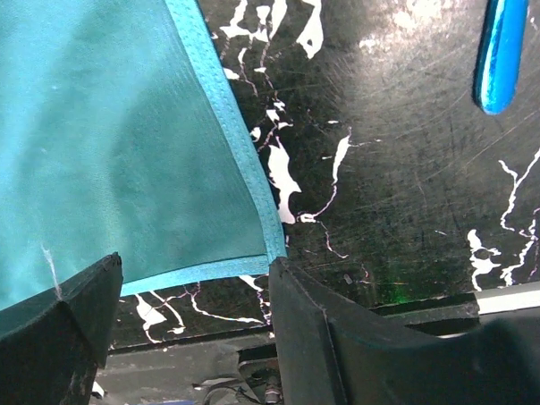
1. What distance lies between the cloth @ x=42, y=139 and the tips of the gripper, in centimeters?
8.3
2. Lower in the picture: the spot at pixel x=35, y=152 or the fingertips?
the fingertips
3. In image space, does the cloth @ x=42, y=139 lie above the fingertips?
yes
